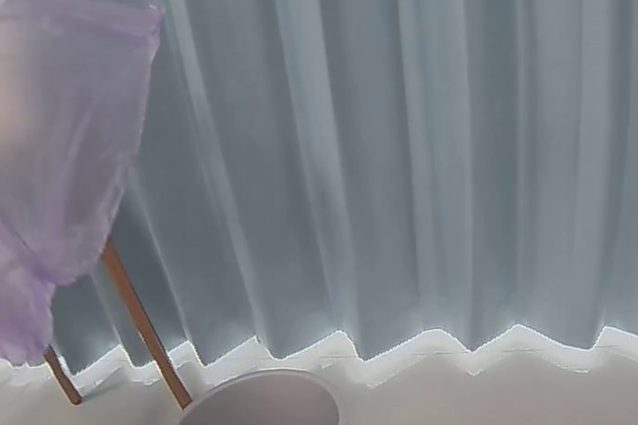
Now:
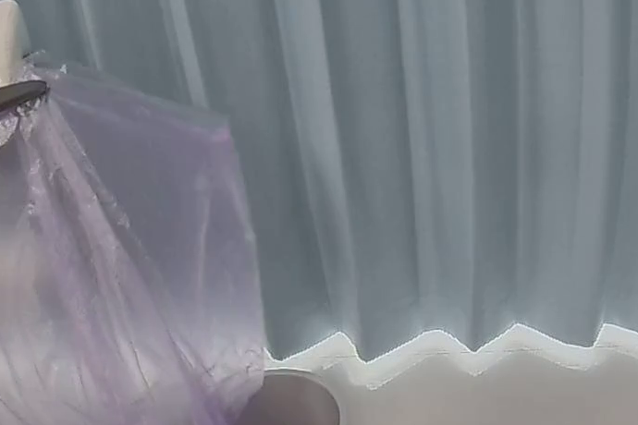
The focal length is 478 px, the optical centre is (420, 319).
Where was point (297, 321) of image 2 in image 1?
[296, 319]
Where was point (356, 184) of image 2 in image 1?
[356, 183]
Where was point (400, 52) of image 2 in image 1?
[401, 51]
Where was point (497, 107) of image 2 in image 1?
[498, 107]
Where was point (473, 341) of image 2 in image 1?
[472, 341]
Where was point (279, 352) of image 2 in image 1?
[278, 350]
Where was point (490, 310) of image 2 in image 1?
[489, 310]
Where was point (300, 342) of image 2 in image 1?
[298, 340]
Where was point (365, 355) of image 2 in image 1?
[364, 353]
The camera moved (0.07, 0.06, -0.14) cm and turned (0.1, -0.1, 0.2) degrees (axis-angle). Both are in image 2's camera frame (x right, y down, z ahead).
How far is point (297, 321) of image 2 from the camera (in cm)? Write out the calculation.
Same point in image 1: (296, 319)
Lens distortion: small
With the camera's turn undone = (296, 319) rotated by (-0.1, 0.1, -0.2) degrees = (297, 320)
Shift in y = 320 - 321 = -1 px, too small to triangulate
Depth by eye: about 97.8 cm
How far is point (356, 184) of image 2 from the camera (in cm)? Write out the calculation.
Same point in image 1: (356, 183)
Lens distortion: small
With the camera's turn undone = (356, 183) rotated by (-0.1, 0.1, -0.2) degrees = (356, 184)
Shift in x = 356 - 356 = 0 px, too small to triangulate
Depth by eye: about 81.9 cm
